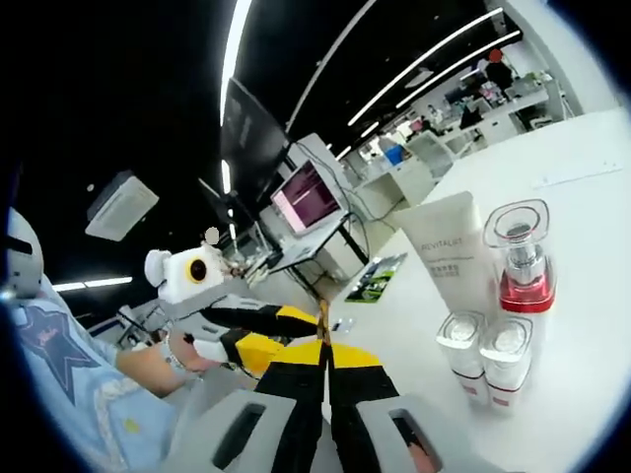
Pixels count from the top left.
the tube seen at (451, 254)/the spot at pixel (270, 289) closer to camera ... the tube seen at (451, 254)
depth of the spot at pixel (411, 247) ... 0.493 metres
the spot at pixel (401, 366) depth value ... 0.230 metres
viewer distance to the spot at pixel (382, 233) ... 3.064 metres
